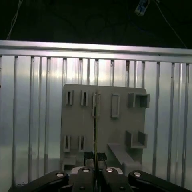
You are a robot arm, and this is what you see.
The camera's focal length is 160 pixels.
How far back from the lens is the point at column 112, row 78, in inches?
16.0 inches
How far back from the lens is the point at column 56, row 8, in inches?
46.3 inches
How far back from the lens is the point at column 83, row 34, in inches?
47.0 inches
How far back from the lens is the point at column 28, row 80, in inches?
14.9 inches
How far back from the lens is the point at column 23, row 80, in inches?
14.9 inches
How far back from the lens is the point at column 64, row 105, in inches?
15.1 inches
